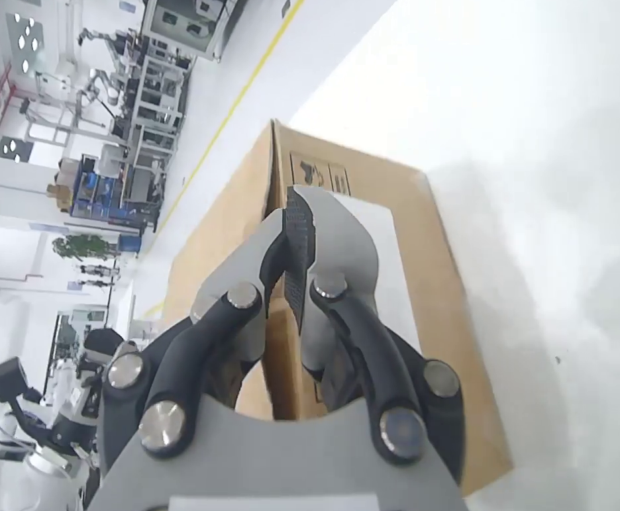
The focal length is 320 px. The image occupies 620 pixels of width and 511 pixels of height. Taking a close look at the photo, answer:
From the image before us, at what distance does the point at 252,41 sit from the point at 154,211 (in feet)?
11.831

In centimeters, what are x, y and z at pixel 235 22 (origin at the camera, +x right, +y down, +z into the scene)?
(-78.4, -242.9, 295.5)

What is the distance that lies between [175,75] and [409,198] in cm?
549.1

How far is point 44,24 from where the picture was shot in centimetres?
443.9

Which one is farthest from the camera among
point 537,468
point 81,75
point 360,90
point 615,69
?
point 81,75

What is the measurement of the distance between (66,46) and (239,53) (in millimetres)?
4528

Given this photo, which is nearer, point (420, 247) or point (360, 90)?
point (420, 247)

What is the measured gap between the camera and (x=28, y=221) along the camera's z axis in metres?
4.462

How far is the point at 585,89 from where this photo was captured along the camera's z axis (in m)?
0.184

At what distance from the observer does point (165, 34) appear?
116.28 inches

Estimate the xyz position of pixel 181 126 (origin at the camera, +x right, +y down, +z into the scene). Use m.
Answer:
(-2.014, -1.995, 4.622)

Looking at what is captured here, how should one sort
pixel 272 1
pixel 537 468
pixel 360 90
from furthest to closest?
pixel 272 1
pixel 360 90
pixel 537 468

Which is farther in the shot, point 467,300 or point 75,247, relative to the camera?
point 75,247

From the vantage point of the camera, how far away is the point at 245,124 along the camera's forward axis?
2.428 meters

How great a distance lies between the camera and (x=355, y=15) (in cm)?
137.5

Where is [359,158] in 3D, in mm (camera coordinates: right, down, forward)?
(37, -74, 238)

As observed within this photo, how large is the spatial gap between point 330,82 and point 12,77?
7734mm

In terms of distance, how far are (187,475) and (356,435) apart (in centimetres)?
3.0

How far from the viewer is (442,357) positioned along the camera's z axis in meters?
0.216

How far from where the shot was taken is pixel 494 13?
23.0 centimetres

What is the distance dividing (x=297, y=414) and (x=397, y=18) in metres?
0.383

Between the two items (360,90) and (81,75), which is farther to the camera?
(81,75)

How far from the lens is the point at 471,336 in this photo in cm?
24.3
